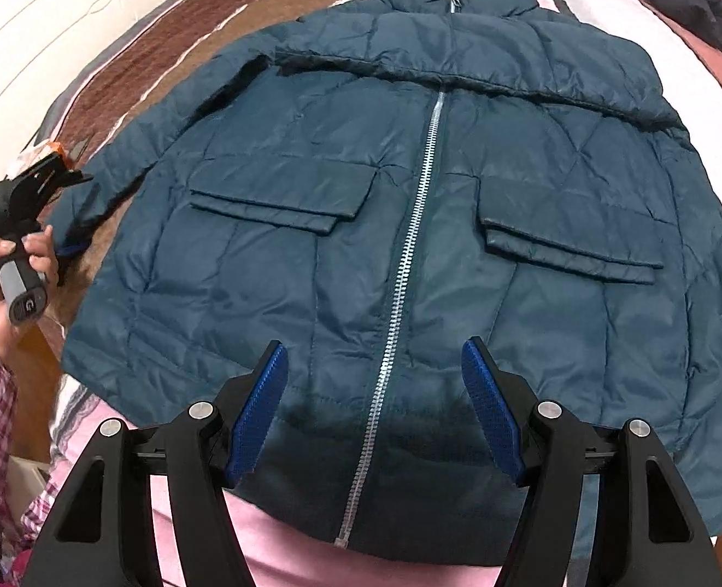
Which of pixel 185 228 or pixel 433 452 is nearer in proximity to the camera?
pixel 433 452

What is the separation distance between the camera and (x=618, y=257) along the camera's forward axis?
16.4 centimetres

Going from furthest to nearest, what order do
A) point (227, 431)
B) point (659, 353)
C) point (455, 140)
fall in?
point (455, 140) > point (659, 353) > point (227, 431)

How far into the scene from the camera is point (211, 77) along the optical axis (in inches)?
11.86

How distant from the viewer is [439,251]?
0.190m

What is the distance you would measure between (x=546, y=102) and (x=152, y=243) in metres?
0.359

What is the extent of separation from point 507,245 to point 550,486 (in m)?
0.152

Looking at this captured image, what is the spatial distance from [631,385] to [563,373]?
0.047 meters

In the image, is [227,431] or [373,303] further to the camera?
[373,303]

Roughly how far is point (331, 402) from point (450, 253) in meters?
0.107

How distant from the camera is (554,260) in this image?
0.567ft

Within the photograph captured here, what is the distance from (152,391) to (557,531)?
229mm

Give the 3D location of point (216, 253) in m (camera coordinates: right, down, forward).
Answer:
(-0.101, -0.027, 0.218)

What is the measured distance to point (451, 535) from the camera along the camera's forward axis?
0.132m

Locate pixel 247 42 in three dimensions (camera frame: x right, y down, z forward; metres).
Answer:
(-0.147, -0.309, 0.317)

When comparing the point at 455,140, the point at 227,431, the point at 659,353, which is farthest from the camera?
the point at 455,140

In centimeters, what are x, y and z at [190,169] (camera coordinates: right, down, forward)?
(-15.8, -11.1, 26.7)

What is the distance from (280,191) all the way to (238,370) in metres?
0.122

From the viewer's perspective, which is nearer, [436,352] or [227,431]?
[227,431]

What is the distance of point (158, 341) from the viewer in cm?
20.3

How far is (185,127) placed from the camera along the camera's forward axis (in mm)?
299

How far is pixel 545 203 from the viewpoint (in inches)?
7.11

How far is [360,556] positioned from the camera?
5.62 inches
